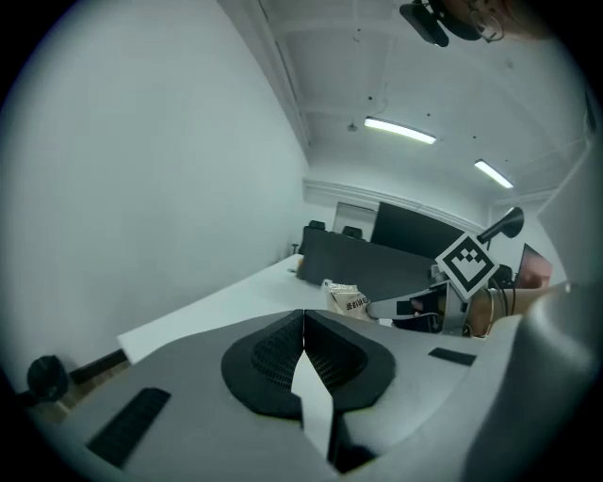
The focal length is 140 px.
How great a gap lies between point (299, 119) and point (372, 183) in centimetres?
213.4

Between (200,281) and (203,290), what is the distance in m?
0.112

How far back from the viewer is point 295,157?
244.6 cm

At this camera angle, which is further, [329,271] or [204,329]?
[329,271]

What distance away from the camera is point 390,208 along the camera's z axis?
637mm

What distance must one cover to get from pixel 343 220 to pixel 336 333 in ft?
12.164

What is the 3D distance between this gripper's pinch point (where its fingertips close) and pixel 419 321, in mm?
165

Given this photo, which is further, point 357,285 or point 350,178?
point 350,178

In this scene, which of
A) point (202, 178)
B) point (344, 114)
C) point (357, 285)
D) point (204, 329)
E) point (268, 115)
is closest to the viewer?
point (204, 329)

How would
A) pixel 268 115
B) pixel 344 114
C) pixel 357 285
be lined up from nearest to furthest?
1. pixel 357 285
2. pixel 268 115
3. pixel 344 114

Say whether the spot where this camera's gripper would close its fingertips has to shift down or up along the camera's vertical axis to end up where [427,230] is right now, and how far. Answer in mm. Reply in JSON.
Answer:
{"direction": "up", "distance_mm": 98}

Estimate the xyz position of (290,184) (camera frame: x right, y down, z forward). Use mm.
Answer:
(-225, -994, 2469)

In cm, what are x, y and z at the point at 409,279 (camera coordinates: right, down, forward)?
(44.4, 17.0, 50.0)

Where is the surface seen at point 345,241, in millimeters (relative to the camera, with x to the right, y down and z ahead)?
(170, 11, 557)

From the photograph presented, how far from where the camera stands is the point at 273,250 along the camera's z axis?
2295 millimetres

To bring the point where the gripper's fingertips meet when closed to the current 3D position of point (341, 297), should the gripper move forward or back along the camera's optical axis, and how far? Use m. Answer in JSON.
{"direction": "forward", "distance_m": 0.101}

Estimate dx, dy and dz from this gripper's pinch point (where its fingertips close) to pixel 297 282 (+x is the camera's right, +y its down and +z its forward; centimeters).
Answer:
(-3.4, 14.6, 50.9)

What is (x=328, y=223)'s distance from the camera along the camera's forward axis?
140.22 inches

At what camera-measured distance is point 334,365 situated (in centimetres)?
6.7

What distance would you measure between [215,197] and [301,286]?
3.193ft

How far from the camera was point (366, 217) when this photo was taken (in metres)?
3.448

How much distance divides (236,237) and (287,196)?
1.396 meters

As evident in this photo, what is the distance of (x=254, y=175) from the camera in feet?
4.714

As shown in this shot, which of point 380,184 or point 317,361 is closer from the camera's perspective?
point 317,361

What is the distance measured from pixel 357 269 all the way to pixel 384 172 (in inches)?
131.67

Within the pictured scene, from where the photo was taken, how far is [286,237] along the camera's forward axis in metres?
2.799

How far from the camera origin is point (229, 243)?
128.3 cm
